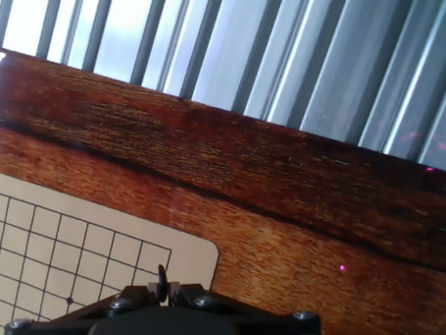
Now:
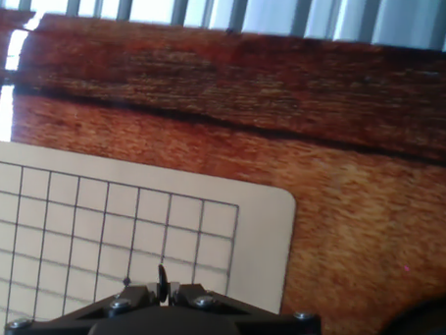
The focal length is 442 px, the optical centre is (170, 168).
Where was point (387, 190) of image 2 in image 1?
[294, 254]
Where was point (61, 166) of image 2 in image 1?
[19, 194]
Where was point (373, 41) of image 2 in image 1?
[300, 128]
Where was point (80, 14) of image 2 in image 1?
[49, 59]
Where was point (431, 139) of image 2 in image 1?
[335, 218]
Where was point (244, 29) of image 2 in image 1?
[193, 99]
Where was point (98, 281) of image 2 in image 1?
[44, 297]
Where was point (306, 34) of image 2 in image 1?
[245, 113]
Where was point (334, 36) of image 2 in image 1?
[268, 119]
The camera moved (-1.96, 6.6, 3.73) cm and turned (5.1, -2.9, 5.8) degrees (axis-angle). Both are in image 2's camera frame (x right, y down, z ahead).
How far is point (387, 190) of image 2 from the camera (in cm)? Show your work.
In image 1: (294, 254)
Lens distortion: small
With the camera's turn undone = (294, 254) rotated by (-5.1, 2.9, -5.8) degrees = (332, 283)
Shift in y = 283 - 190 = 93 px
Pixels from centre = 283 - 168 = 115 px
Depth = (focal length * move down - pixels from centre * move ahead) / shift = (442 * 6.6 - 115 * 3.73) / 93 = (2917.2 - 428.95) / 93 = 2488.25 / 93 = 26.8 cm
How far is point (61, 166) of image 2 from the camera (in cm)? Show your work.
In image 1: (19, 194)
Lens distortion: small
With the camera's turn undone = (19, 194) rotated by (-5.1, 2.9, -5.8) degrees = (47, 247)
Shift in y = 247 - 166 = 81 px
Pixels from centre = 247 - 168 = 79 px
Depth = (focal length * move down - pixels from centre * move ahead) / shift = (442 * 6.6 - 79 * 3.73) / 81 = (2917.2 - 294.67) / 81 = 2622.53 / 81 = 32.4 cm
